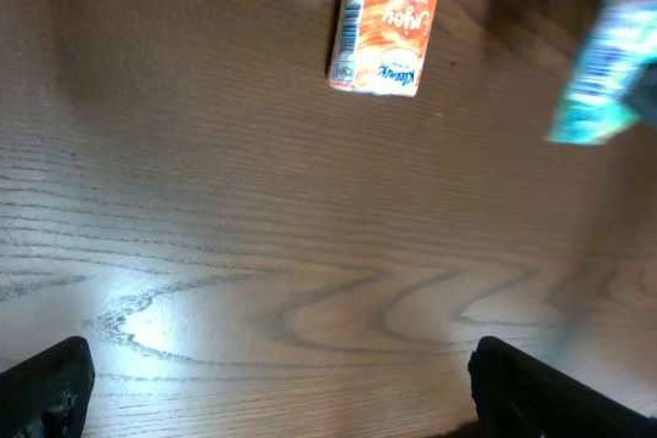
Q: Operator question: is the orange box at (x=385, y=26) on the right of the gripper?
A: yes
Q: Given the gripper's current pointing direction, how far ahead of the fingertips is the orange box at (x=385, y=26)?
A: 0.175 m
